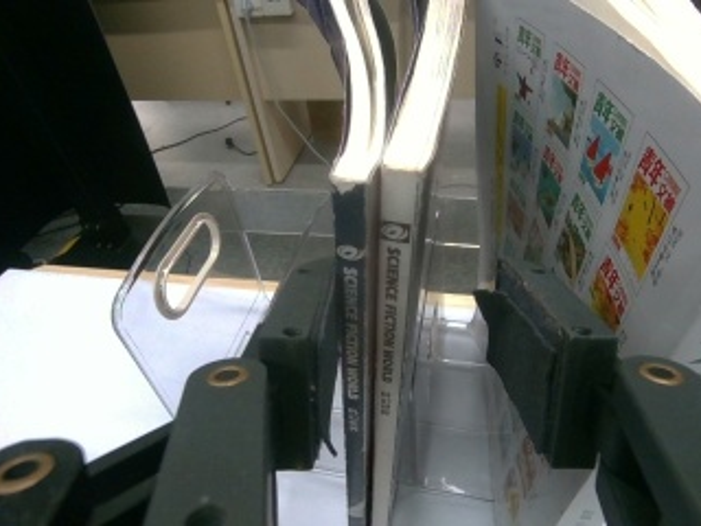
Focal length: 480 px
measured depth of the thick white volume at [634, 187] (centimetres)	12.1
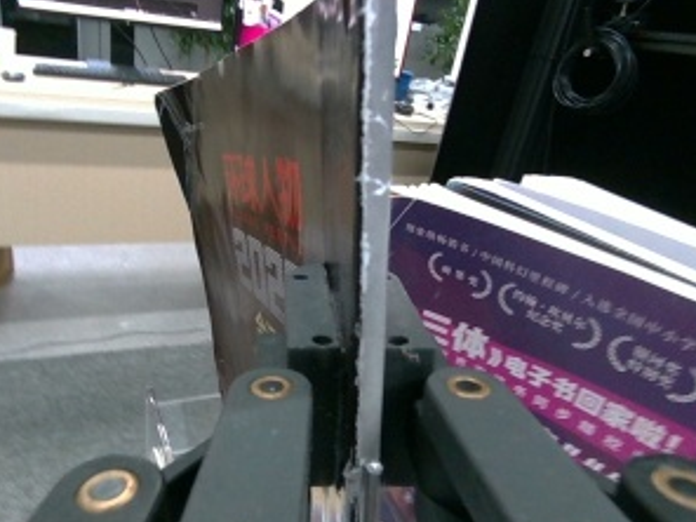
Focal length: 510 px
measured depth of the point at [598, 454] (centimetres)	20.2
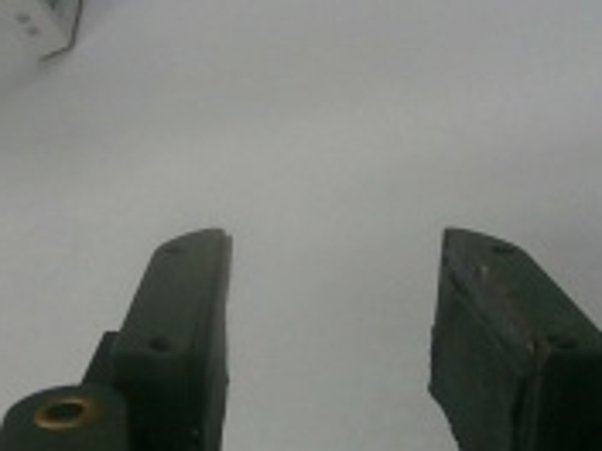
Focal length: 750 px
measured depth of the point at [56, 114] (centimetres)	25.9
